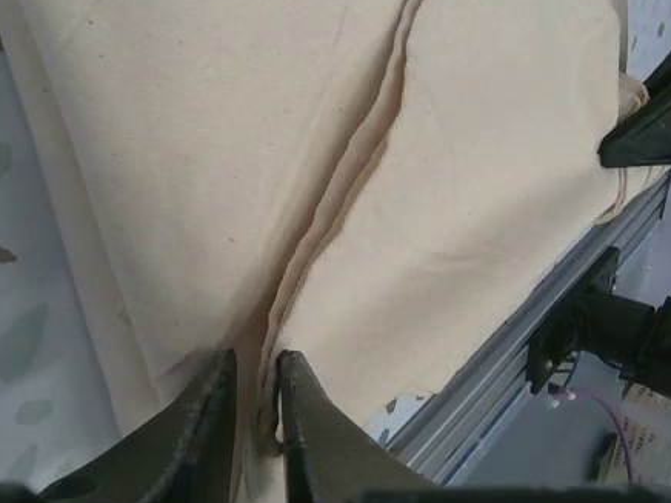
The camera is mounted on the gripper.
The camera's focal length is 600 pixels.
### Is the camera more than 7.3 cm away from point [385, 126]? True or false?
True.

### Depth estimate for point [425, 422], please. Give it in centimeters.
It's roughly 42.7 cm from the lens.

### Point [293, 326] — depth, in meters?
Maybe 0.154 m.

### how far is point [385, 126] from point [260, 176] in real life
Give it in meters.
About 0.044 m, straight-line.

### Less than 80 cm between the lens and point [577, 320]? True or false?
True.

